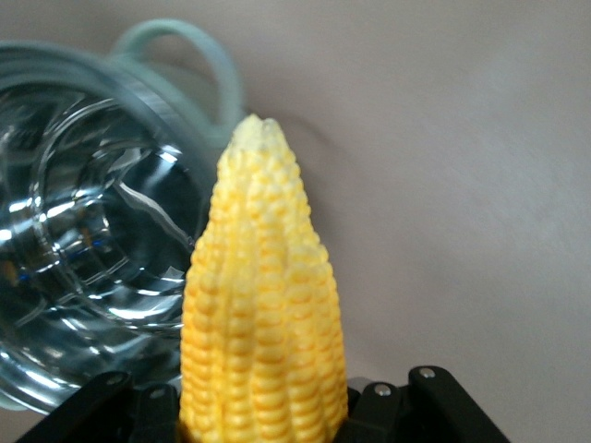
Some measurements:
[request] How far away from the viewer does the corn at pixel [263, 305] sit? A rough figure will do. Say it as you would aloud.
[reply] nine centimetres
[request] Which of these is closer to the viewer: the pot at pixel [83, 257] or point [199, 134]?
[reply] point [199, 134]
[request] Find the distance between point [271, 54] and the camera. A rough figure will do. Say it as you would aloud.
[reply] twenty-eight centimetres
